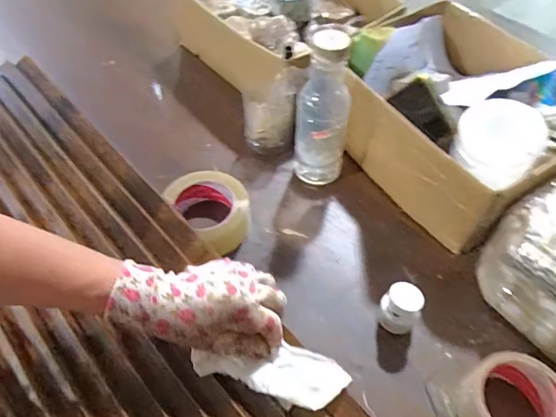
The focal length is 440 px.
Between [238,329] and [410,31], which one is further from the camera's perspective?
[410,31]

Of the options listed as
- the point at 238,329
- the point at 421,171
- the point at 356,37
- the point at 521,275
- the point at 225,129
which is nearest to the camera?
the point at 238,329

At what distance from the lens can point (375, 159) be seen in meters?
0.62

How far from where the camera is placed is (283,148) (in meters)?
0.66

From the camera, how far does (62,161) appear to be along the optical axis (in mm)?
568

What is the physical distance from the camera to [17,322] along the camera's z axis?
42.6 centimetres

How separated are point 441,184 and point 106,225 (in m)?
0.40

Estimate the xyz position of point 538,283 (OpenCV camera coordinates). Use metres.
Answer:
(0.255, 0.074, 0.435)

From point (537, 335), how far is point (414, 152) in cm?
24.4

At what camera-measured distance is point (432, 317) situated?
1.724 ft

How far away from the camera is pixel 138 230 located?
1.691 feet

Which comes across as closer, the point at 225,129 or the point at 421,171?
the point at 421,171

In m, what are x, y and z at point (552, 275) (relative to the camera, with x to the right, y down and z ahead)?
(0.265, 0.064, 0.429)

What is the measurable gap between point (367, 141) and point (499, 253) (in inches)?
9.33

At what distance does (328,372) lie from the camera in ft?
1.34

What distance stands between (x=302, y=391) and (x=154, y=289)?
0.16 m

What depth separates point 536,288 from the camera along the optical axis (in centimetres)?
43.9

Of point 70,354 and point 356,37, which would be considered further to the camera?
point 356,37

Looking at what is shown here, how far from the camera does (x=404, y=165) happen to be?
58.4 cm

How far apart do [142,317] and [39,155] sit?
0.32 m

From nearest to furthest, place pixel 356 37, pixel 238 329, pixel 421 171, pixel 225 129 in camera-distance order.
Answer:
pixel 238 329
pixel 421 171
pixel 356 37
pixel 225 129

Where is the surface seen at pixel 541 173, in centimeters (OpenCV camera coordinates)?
(28.5, -3.8, 48.1)

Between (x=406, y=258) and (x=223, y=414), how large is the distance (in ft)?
0.97
